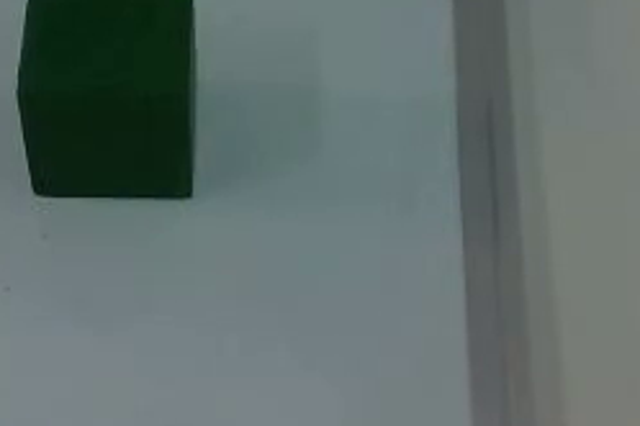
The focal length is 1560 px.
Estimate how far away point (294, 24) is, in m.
0.510
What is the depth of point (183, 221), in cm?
46.1
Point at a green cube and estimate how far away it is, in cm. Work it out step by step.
Pixel: (109, 52)
Endpoints: (19, 83), (194, 83)
Size in the image = 194 - 19 = 175 px
True size ≈ 4.8 cm
Depth = focal length × true size / size in the image = 1560 × 4.8 / 175 = 42.8 cm
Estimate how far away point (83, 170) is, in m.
0.458
